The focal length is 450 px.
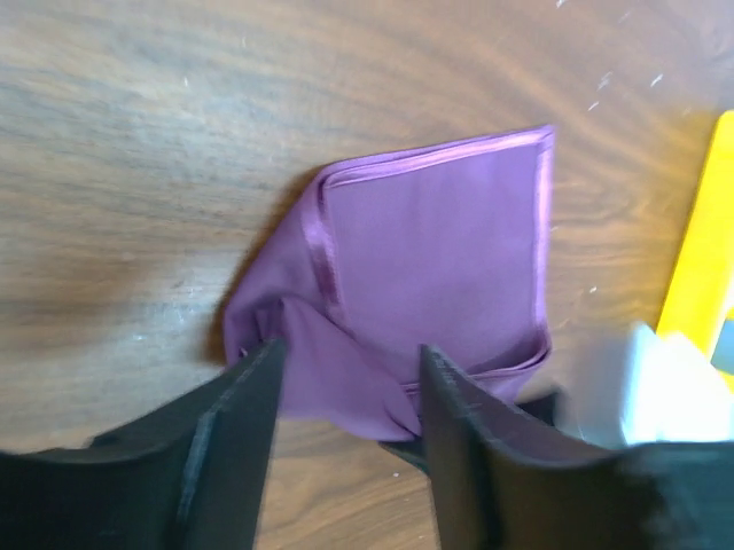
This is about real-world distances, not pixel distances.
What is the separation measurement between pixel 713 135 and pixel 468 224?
0.422 meters

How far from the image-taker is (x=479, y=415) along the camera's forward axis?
0.087m

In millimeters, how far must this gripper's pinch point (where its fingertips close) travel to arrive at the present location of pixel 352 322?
95

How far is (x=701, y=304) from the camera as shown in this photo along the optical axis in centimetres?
50.6

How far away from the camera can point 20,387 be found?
15.9 cm

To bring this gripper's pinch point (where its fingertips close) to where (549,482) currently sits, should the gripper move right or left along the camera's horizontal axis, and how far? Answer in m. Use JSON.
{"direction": "right", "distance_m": 0.026}

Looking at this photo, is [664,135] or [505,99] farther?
[664,135]

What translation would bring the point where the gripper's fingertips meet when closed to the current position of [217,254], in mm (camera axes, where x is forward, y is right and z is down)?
(44, -59, -35)

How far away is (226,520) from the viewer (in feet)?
0.289

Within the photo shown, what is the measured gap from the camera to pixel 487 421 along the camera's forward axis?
0.085 meters

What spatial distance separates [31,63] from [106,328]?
93 millimetres

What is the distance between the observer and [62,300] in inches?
6.32

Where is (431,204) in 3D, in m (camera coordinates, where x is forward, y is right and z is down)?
(0.260, 0.033, -0.043)

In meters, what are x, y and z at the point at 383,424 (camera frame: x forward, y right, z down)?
(0.236, 0.005, 0.077)

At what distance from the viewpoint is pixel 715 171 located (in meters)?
0.505

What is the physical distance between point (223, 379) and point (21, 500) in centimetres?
6.5

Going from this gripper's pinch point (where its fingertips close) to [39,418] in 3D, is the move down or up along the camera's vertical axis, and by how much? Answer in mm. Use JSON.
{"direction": "down", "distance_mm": 28}

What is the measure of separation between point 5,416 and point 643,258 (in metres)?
0.531

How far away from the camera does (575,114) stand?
0.331 meters

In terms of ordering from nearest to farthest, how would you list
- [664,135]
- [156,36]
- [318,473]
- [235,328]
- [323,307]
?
[156,36], [235,328], [323,307], [318,473], [664,135]

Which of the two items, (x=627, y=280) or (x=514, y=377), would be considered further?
(x=627, y=280)

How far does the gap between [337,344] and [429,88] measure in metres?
0.145

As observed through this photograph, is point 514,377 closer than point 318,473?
No

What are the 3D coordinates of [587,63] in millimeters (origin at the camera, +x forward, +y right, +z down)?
(325, 157, -158)

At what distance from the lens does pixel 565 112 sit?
0.323 m

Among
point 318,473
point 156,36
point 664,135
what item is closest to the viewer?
point 156,36

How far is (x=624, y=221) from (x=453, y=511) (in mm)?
419
